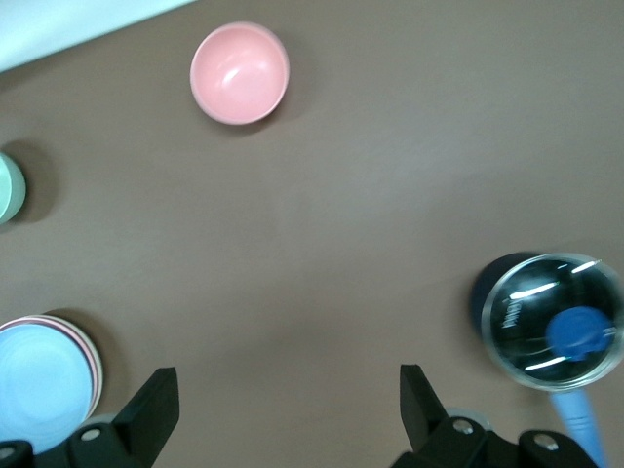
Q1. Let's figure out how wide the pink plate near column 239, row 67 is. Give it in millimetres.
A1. 141

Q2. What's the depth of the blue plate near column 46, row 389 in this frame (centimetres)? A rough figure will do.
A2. 58

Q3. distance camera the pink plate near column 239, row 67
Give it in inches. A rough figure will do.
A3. 22

